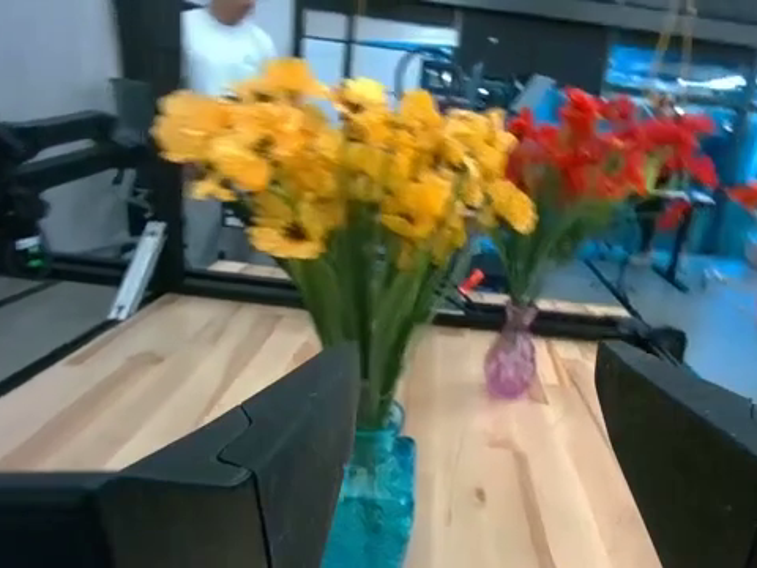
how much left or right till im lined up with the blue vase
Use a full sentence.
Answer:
Centering the tool tip on the blue vase calls for a sideways translation of 4.9 centimetres to the left.
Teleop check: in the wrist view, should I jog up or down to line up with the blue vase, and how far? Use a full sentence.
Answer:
The up/down move of the end effector in its own frame that lines it up with the blue vase is 17.1 centimetres down.
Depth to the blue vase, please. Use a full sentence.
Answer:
In camera coordinates, the blue vase has a depth of 28.5 centimetres.
